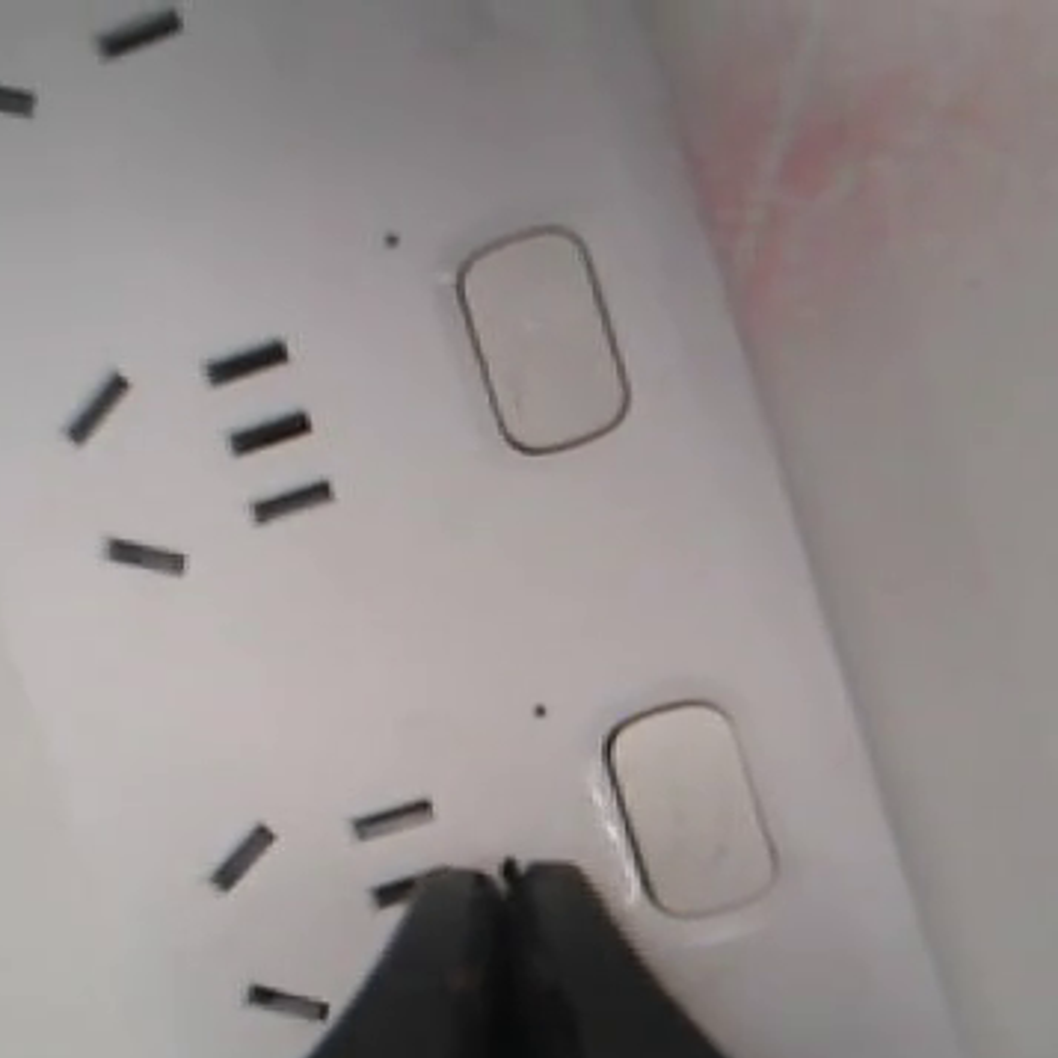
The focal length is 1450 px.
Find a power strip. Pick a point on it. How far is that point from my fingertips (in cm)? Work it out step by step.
Where the fingertips would meet: pixel (512, 1033), depth ≈ 12.0 cm
Power strip: pixel (330, 354), depth ≈ 11.6 cm
Ahead = object depth - fingertip depth = 11.6 - 12.0 = -0.4 cm
Right of the fingertips ≈ -1.5 cm
Down from the fingertips ≈ -5.5 cm
Straight-line distance = sqrt(ahead^2 + right^2 + down^2) = sqrt((-0.4)^2 + (-1.5)^2 + (-5.5)^2) = 5.7 cm
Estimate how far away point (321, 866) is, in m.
0.121
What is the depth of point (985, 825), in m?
0.139
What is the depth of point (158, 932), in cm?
12.4
